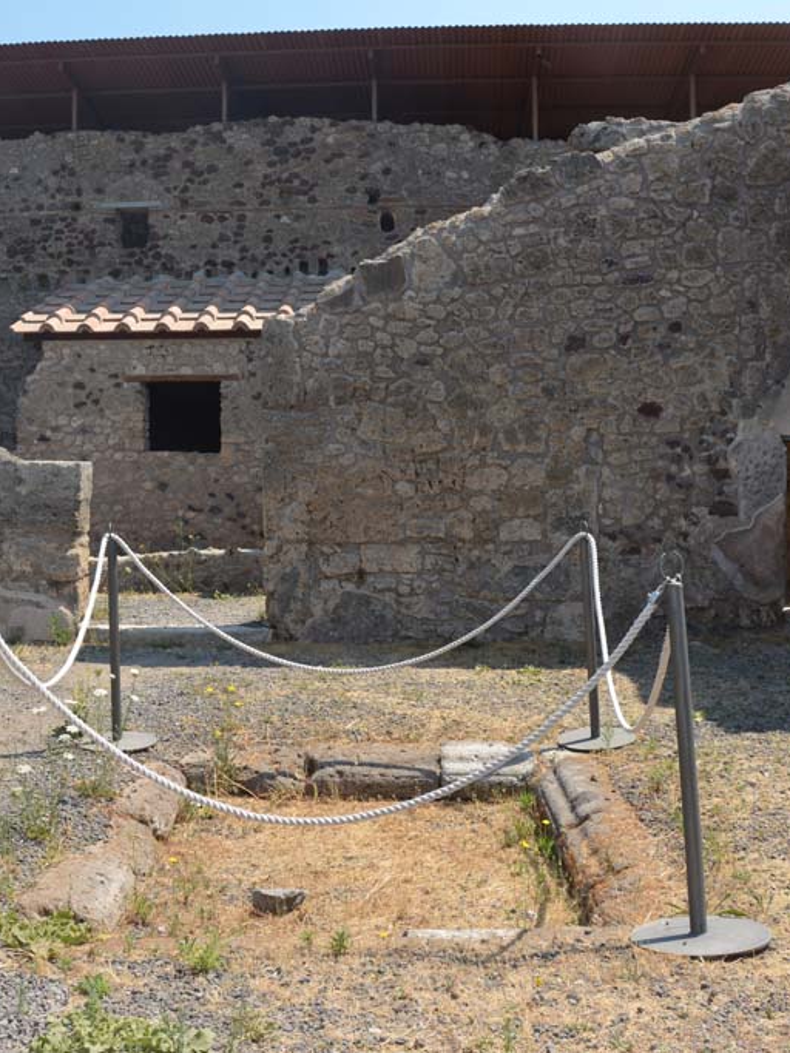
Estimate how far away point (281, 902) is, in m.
4.742
